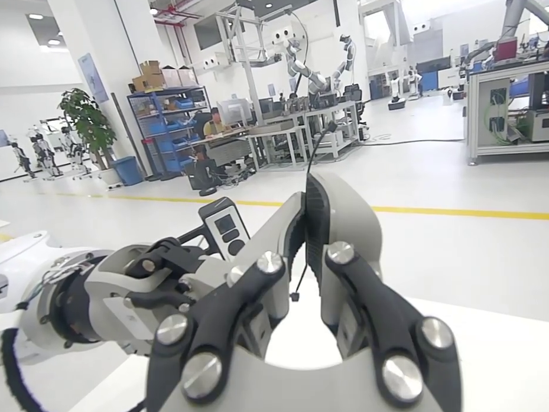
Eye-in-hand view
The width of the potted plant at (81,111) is 0.5 meters.
